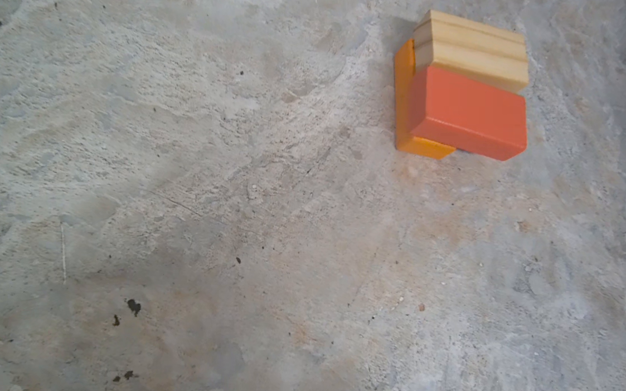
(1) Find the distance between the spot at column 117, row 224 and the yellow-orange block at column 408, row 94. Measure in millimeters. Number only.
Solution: 161
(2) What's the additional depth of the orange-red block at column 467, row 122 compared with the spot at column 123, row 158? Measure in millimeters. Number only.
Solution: 46
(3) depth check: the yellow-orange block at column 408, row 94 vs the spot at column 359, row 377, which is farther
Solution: yellow-orange block at column 408, row 94
